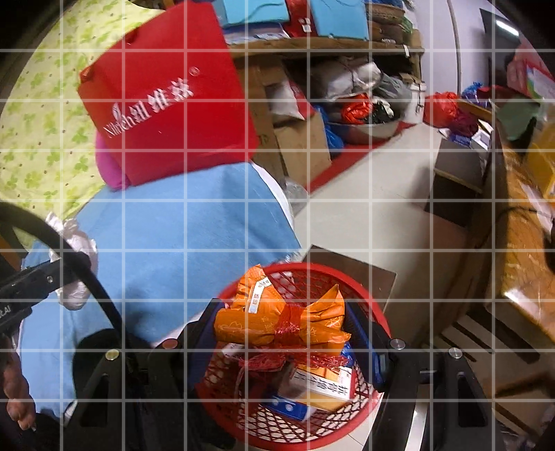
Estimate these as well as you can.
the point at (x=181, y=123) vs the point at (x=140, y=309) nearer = the point at (x=140, y=309)
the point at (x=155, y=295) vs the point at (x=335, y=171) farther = the point at (x=335, y=171)
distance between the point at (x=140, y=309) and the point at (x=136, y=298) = 0.016 m
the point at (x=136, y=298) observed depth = 0.239 m
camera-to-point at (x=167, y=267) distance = 0.262 m
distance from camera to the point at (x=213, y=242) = 0.281 m
